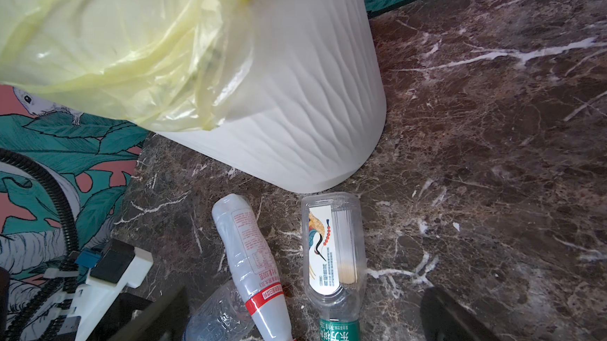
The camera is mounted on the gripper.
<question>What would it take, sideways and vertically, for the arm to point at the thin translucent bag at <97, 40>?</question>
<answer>Left: 9.3 cm, then up: 8.7 cm</answer>
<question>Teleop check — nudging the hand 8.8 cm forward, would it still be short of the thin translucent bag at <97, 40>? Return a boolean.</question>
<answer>False</answer>
